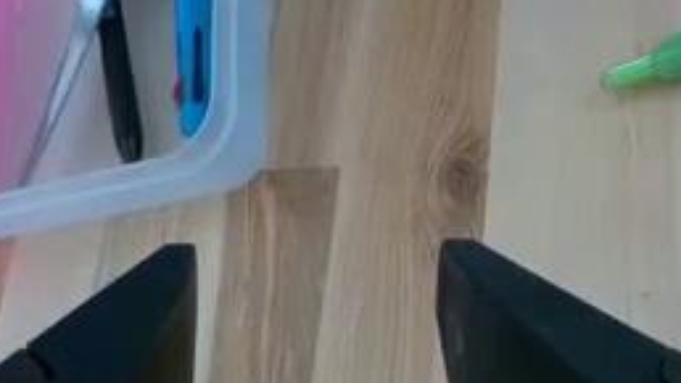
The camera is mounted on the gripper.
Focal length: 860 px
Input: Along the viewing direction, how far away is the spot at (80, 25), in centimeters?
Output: 30.7 cm
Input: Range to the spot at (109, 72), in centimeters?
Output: 29.5 cm
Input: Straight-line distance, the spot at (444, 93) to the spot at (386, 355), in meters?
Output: 0.072 m
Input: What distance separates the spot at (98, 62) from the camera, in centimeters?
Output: 30.8 cm
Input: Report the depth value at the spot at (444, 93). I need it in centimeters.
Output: 23.9 cm
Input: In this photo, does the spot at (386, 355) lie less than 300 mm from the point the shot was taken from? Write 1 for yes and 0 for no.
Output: 1
